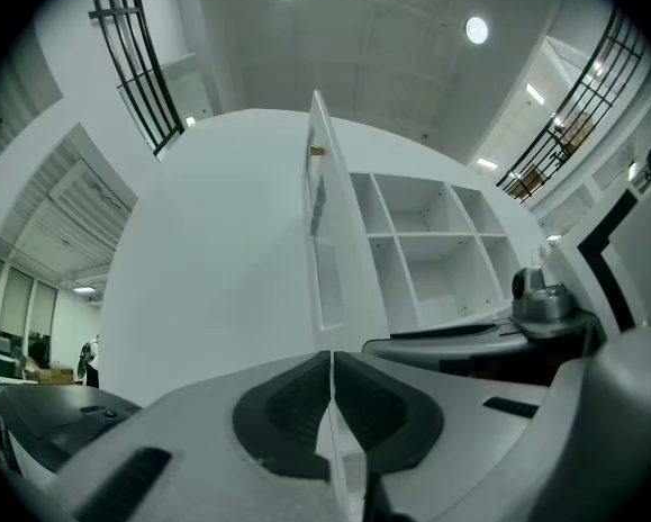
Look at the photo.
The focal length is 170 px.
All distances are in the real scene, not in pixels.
### Judging from the image, how far is pixel column 196, row 210 from pixel column 443, row 296? Reply in plain English.
The straight-line distance between pixel column 196, row 210 and pixel column 443, row 296 is 139.0 centimetres.

### Could you check which is nearer to the camera, pixel column 443, row 296 or pixel column 388, row 168? Reply in plain English.
Of pixel column 443, row 296 and pixel column 388, row 168, nearest the camera position is pixel column 443, row 296.

### Report the depth value at pixel column 225, row 163. Reply in plain English.
Along the camera's viewing axis, pixel column 225, row 163 is 103.0 centimetres out.

### What's the distance from my viewpoint to pixel column 398, row 262? Reply in plain English.
Seen from the camera, pixel column 398, row 262 lies at a depth of 50.2 centimetres.

### Could you check which is nearer to the camera, pixel column 397, row 170 or pixel column 196, row 210? Reply in plain English.
Looking at pixel column 397, row 170 and pixel column 196, row 210, the camera sits closer to pixel column 196, row 210.

### Depth to pixel column 175, row 321, please. Reply in plain English.
Looking through the camera, pixel column 175, row 321 is about 59.2 centimetres away.

